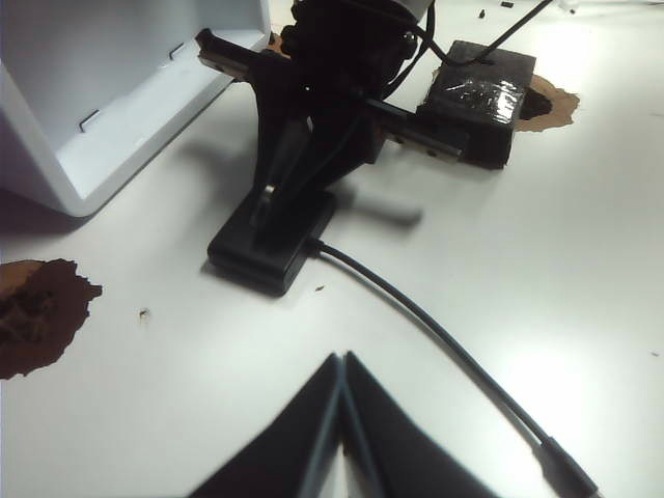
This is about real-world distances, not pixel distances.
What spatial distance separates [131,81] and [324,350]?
0.852 feet

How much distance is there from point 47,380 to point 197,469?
9.8cm

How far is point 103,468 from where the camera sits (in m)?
0.22

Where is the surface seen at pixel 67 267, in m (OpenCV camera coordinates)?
(-0.167, 0.010, 0.290)

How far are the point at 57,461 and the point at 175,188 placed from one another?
17.7 centimetres

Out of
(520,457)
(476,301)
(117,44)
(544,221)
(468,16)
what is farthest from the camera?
(468,16)

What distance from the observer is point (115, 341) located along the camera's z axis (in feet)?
0.84

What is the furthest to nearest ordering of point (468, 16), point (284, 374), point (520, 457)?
point (468, 16)
point (284, 374)
point (520, 457)

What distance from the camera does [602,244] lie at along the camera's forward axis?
293mm

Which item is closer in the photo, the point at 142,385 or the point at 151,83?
the point at 142,385

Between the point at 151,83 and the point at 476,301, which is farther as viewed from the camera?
the point at 151,83

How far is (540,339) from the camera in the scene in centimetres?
25.3

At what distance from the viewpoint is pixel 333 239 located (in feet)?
0.96

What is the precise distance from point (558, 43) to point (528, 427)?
0.36 meters

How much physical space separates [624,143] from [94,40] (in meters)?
0.38

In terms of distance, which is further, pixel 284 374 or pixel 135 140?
pixel 135 140

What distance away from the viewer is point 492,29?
1.484 ft

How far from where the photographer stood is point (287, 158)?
26.9cm

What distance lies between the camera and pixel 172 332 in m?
0.26

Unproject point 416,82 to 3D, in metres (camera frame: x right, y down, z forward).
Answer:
(0.064, -0.142, 0.398)

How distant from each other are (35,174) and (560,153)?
34.4 centimetres

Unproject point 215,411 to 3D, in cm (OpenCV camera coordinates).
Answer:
(-6.2, 7.9, 23.2)

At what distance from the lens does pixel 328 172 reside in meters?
0.28
